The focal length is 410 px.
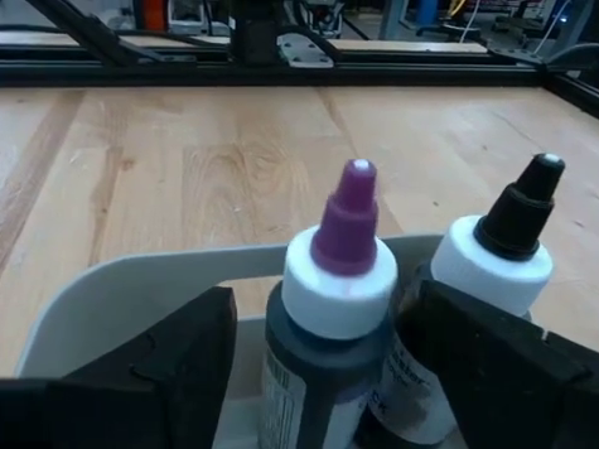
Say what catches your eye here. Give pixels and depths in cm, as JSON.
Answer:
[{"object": "purple-tipped bottle", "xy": [333, 318], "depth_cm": 8.9}]

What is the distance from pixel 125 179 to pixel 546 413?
0.286 metres

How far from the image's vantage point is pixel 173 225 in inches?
10.06

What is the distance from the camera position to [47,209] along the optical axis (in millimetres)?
257

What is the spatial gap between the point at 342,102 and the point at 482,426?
38.8 cm

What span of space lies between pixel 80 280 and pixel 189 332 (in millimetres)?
68

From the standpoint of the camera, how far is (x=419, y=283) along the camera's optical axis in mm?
113

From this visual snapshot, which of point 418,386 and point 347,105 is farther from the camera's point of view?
point 347,105

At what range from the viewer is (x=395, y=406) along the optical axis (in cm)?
12.8

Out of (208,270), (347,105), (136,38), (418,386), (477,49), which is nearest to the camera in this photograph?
(418,386)

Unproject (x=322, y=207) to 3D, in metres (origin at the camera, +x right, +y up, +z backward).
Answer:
(0.015, 0.012, -0.283)

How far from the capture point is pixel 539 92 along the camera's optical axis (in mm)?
505

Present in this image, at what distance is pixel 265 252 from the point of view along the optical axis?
142 mm

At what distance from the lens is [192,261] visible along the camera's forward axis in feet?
0.451

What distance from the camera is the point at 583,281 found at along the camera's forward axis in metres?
0.247

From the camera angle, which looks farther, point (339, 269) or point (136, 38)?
point (136, 38)

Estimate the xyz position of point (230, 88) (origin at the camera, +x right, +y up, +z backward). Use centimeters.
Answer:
(-7.4, 14.5, -43.6)
